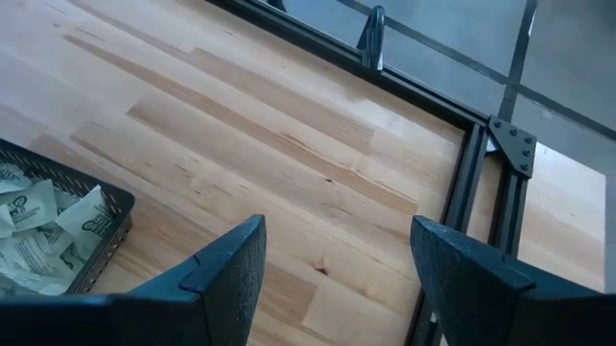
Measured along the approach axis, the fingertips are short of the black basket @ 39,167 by 12.1 centimeters.
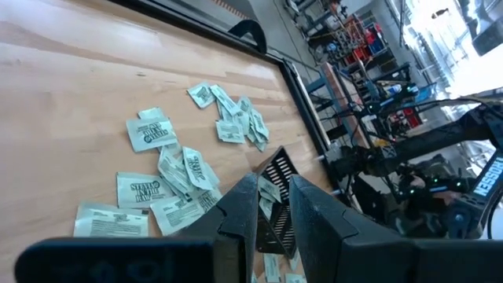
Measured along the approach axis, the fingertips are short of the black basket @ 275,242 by 16.8 centimeters.
